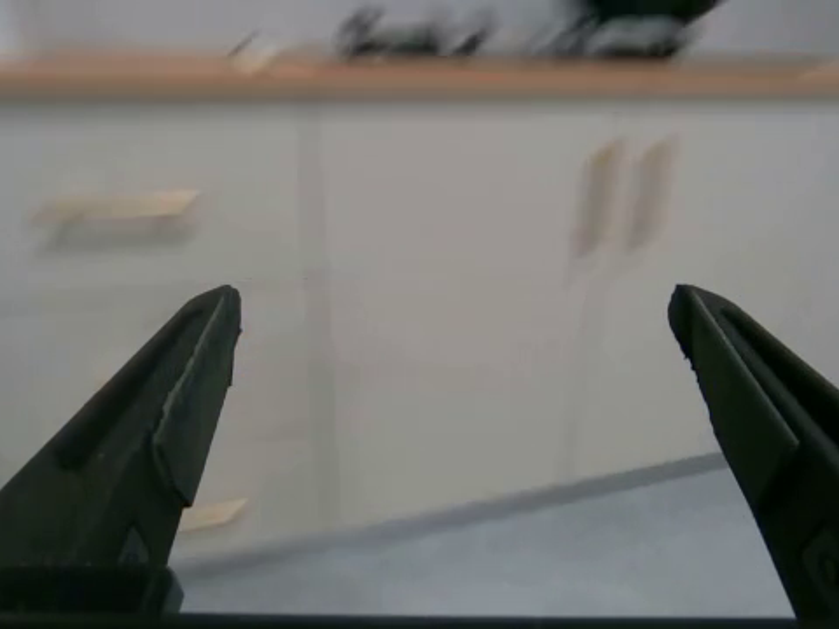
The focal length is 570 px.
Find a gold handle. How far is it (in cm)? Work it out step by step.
Location: (654, 168)
Opposite edges: (642, 247), (660, 142)
Apparent size = √((660 − 642)² + (247 − 142)²) = 107 px
True size ≈ 15.7 cm
Distance from the camera = focal length × true size ÷ apparent size = 570 × 15.7 ÷ 107 = 83.6 cm
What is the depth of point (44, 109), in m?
0.555
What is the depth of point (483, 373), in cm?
89.8
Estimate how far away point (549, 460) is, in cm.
105.4
